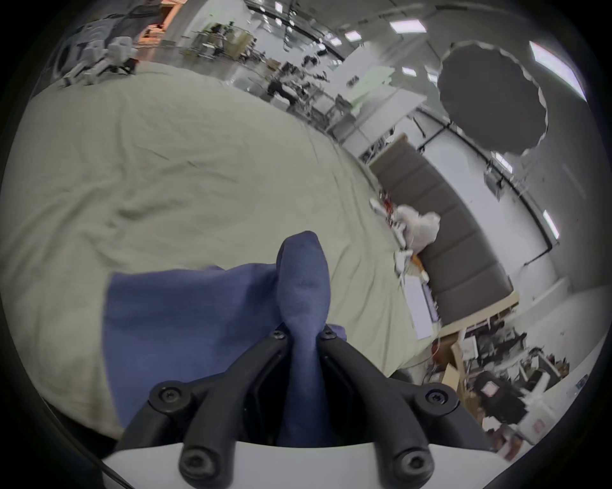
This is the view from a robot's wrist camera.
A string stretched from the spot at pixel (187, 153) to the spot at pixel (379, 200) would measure 79 centimeters.
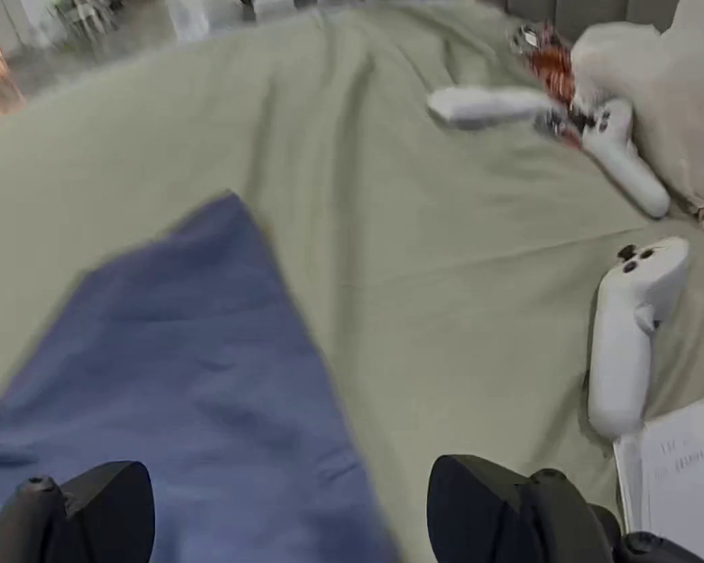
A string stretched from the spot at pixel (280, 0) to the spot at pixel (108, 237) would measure 316 centimeters.
